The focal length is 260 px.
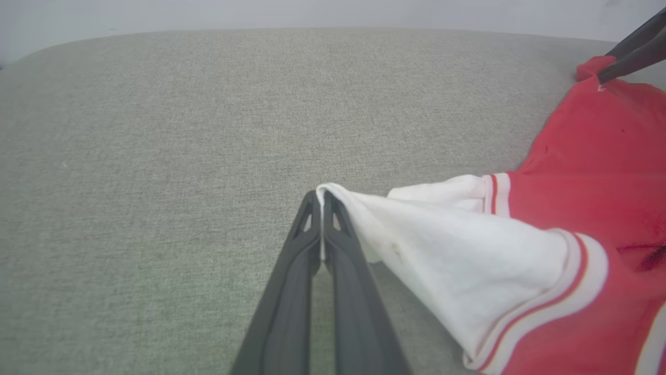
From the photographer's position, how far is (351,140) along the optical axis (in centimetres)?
19.0

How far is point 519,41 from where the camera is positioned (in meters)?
0.345

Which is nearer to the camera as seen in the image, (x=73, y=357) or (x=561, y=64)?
(x=73, y=357)

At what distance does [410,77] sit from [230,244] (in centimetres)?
22.1

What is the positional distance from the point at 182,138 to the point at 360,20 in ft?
1.594

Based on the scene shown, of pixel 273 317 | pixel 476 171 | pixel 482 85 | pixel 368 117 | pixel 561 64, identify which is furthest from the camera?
pixel 561 64

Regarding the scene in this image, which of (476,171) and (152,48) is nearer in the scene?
(476,171)

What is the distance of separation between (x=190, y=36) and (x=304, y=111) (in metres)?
0.213

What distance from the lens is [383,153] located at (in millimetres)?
183

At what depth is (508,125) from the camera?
0.212 m

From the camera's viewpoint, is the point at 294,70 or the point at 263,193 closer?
the point at 263,193

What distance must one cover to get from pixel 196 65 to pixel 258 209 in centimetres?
18.9

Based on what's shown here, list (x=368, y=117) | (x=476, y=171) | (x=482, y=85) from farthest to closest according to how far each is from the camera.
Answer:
(x=482, y=85)
(x=368, y=117)
(x=476, y=171)

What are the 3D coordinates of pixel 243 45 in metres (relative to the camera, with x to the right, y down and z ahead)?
(-0.101, -0.151, 0.287)

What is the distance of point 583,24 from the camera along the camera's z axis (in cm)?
59.1

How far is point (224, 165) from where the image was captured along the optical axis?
0.170m

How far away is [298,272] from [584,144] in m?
0.259

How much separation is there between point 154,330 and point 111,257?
1.93 inches

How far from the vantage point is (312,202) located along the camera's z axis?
0.096 meters

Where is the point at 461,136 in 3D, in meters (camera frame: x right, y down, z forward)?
(0.102, -0.033, 0.199)

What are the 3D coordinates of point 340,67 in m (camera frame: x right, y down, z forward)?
(0.009, -0.111, 0.256)

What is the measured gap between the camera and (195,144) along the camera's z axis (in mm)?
181

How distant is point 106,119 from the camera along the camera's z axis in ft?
0.639
